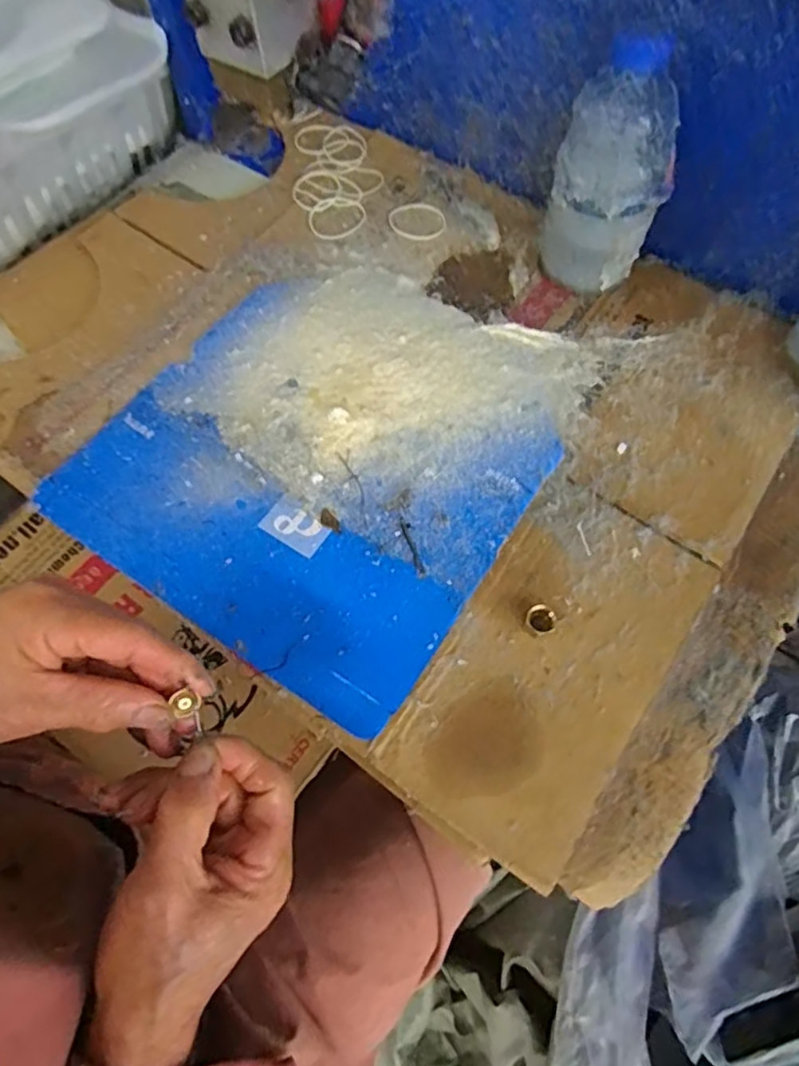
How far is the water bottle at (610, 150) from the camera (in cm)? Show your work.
Edges: (640, 34), (591, 295)
Real size ≈ 20.7 cm
Size in pixels = √((640 - 591)² + (295 - 34)²) = 266 px
Focal length ≈ 620 px
Depth = focal length · real size / size in pixels = 620 · 20.7 / 266 = 48.2 cm
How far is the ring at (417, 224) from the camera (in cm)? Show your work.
Edges: (388, 222), (446, 222)
Real size ≈ 5.5 cm
Size in pixels = 446 - 388 = 58 px
Depth = focal length · real size / size in pixels = 620 · 5.5 / 58 = 58.8 cm
